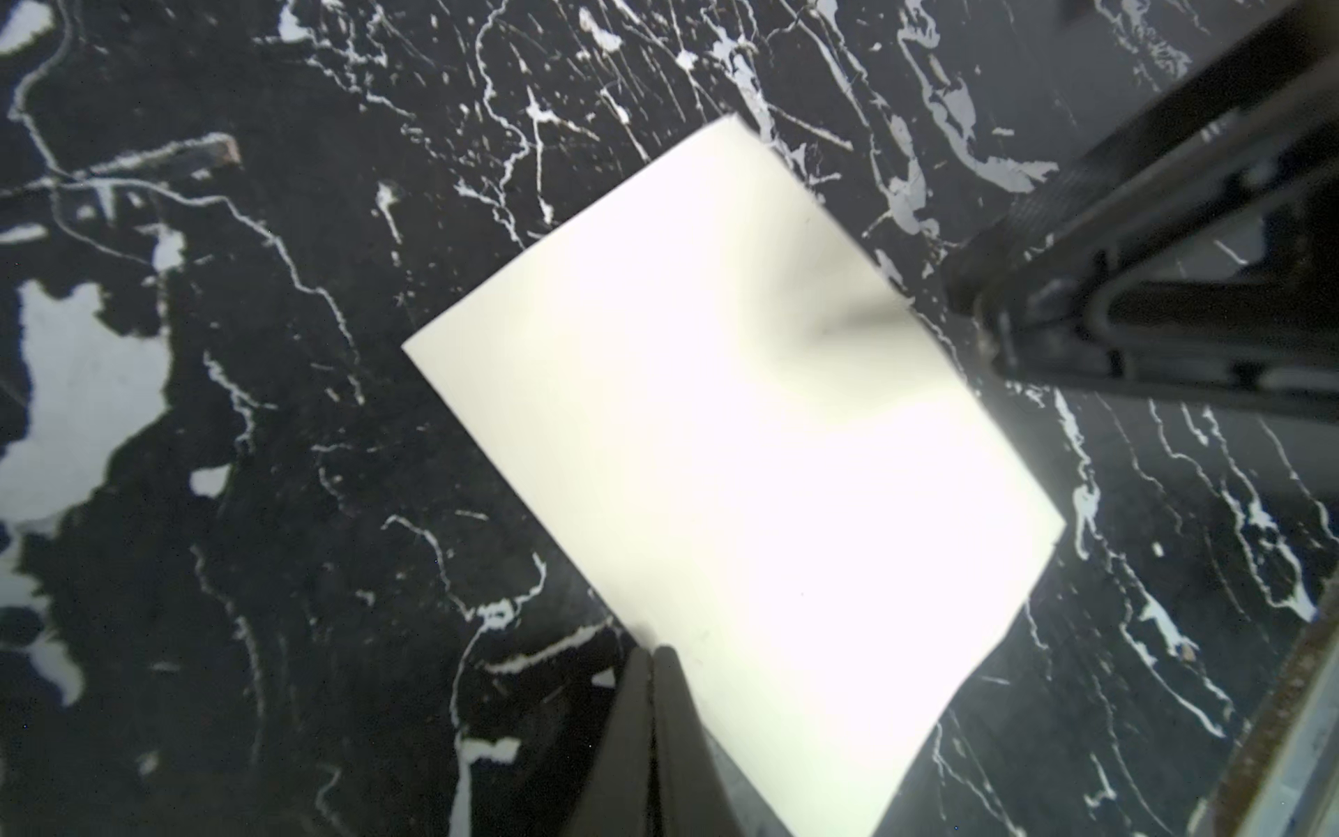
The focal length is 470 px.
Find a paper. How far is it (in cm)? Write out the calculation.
Pixel: (690, 373)
Opposite edges: (570, 221), (951, 695)
Apparent size = √((951 - 570)² + (695 - 221)²) = 608 px
Physical size ≈ 14.4 cm
Depth = focal length × physical size / apparent size = 470 × 14.4 / 608 = 11.1 cm
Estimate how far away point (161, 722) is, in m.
0.078
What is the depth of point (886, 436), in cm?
12.5
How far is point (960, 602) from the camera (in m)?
0.121
